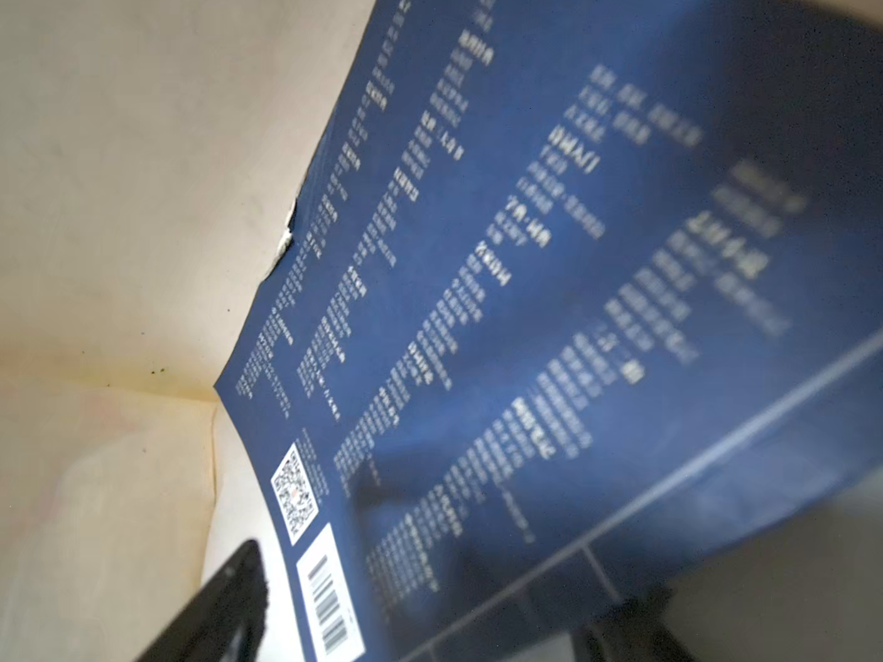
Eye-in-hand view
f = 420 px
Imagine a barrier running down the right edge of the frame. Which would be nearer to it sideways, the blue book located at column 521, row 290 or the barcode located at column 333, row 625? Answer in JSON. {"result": "the blue book"}
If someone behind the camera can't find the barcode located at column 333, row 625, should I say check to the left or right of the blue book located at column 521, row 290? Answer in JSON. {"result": "left"}
